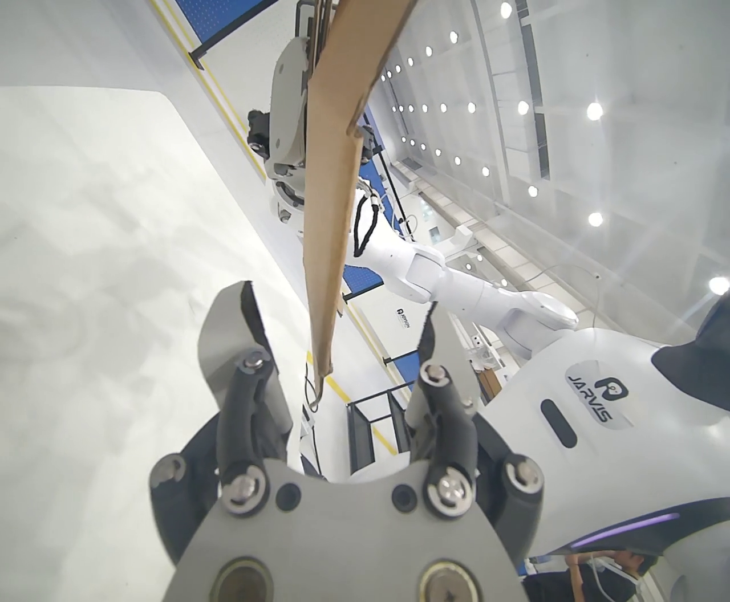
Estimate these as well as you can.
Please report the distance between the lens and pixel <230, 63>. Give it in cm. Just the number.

229

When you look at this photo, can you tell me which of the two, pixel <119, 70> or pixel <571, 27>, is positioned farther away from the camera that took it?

pixel <571, 27>

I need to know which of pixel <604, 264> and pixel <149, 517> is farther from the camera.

pixel <604, 264>

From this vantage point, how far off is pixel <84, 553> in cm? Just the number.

17

